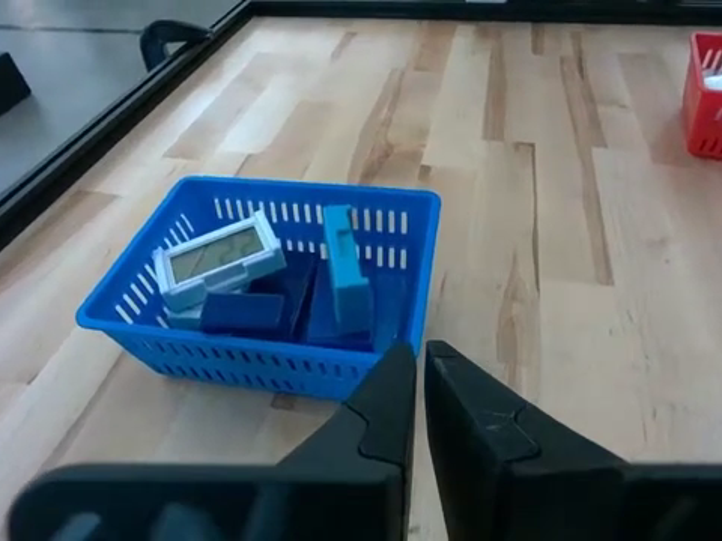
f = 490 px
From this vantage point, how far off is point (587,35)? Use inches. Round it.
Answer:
21 in
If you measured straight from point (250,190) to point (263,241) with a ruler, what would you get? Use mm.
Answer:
44 mm
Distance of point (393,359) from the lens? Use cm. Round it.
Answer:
9 cm
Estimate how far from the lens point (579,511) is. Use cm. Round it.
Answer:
4 cm
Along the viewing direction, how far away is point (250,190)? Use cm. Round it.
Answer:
28 cm
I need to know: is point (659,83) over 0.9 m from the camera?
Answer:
No
